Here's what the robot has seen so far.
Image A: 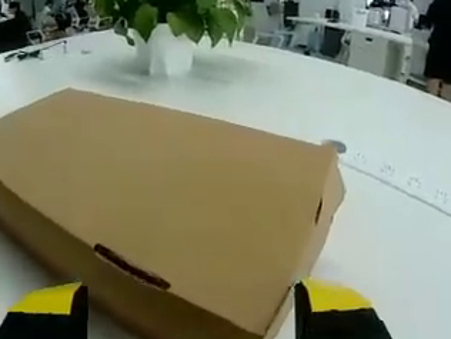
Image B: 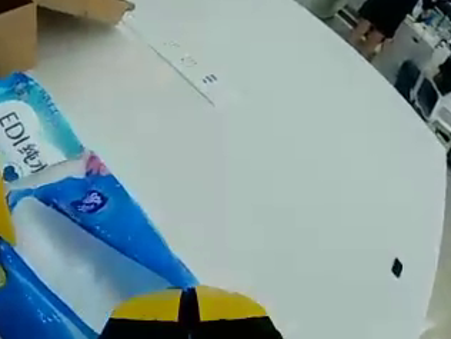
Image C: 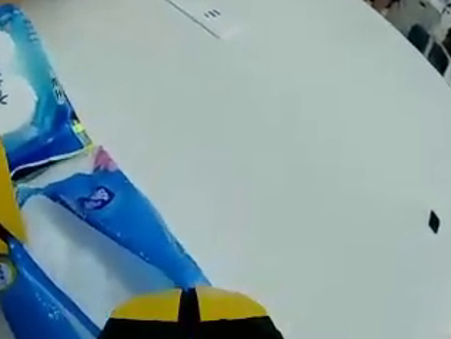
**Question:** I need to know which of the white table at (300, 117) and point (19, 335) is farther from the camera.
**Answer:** the white table at (300, 117)

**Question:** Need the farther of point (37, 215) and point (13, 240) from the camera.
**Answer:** point (37, 215)

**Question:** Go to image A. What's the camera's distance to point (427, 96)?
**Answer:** 70.8 centimetres

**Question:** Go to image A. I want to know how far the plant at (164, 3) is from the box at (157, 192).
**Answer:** 52.9 centimetres

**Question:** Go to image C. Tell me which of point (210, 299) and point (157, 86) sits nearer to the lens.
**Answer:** point (210, 299)

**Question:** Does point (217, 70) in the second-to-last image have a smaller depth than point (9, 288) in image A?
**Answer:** nope

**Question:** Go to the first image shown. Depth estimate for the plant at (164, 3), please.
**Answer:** 54.3 centimetres

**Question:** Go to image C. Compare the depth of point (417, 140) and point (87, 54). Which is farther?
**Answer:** point (417, 140)

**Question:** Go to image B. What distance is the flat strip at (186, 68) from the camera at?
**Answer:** 40.4 centimetres

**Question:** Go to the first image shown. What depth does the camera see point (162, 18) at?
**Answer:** 56.7 centimetres

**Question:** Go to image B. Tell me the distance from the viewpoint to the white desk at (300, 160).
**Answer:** 39.4 centimetres

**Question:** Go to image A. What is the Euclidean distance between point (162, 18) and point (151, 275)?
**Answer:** 59.0 centimetres

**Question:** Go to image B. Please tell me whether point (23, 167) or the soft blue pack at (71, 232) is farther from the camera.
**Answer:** point (23, 167)

